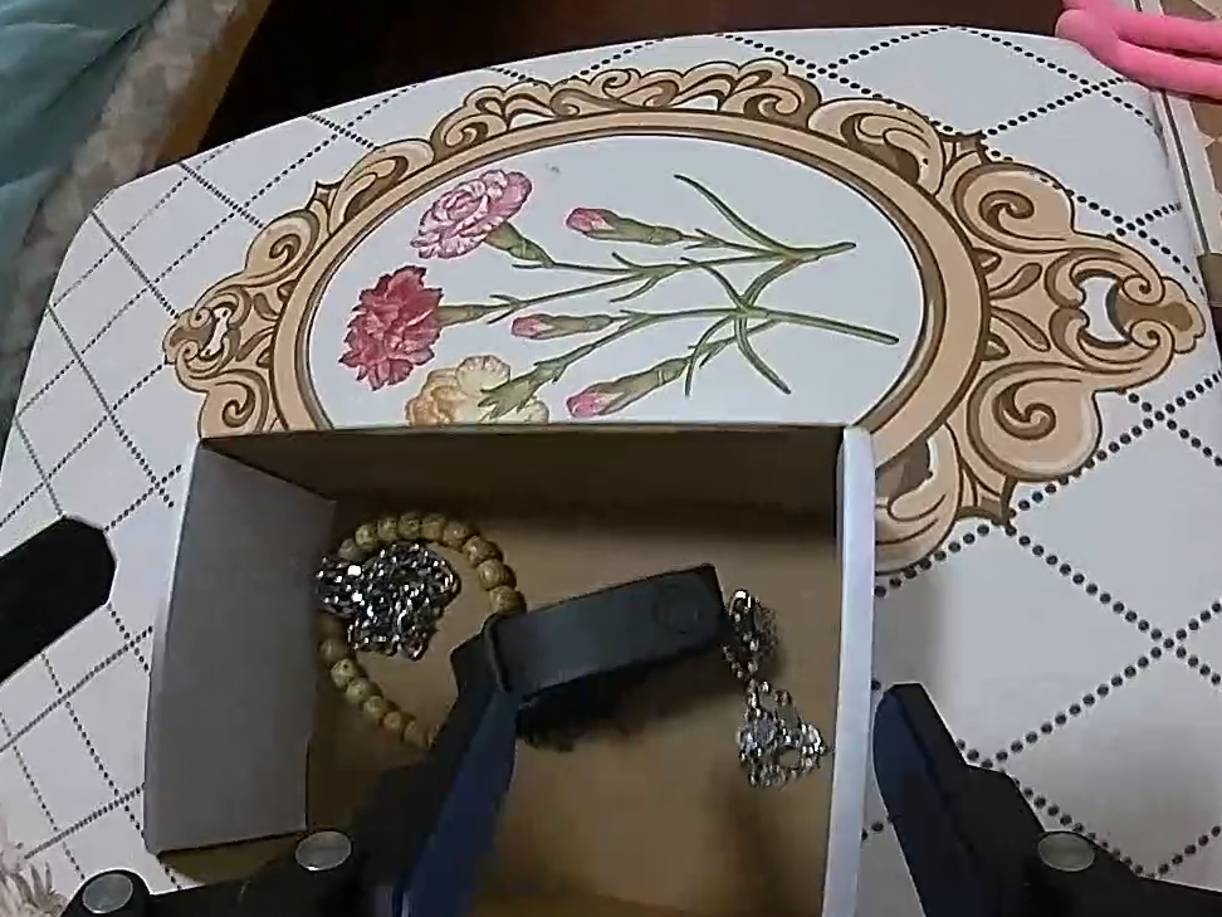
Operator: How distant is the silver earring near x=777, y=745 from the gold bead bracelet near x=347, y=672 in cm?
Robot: 13.5 cm.
